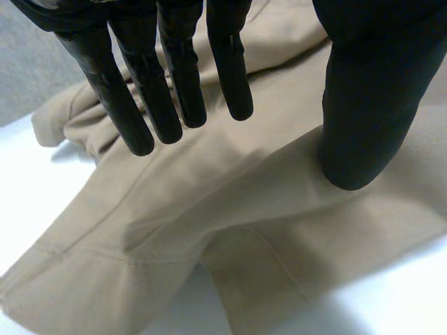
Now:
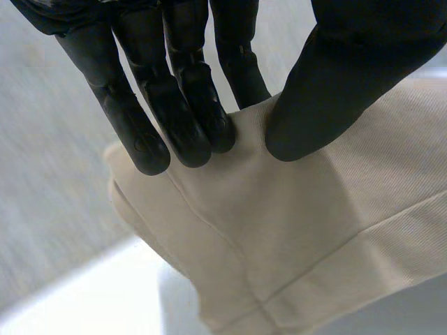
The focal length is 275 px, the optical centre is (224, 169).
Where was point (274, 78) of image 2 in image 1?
out of view
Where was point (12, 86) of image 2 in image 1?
out of view
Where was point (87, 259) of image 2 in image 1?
[30, 109]
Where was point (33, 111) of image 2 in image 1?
out of view
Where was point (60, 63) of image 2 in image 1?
out of view
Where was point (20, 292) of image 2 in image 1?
out of view
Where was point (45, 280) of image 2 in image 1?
out of view
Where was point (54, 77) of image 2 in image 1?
out of view
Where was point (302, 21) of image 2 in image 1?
out of view
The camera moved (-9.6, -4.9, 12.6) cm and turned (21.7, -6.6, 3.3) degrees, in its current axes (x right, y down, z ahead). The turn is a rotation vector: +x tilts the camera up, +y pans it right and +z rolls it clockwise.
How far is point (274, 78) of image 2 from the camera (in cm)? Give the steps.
Match in image 1: out of view, so can't triangulate
Estimated depth: about 69.0 cm
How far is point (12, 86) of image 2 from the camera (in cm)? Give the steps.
Match in image 1: out of view, so can't triangulate
Estimated depth: about 49.5 cm
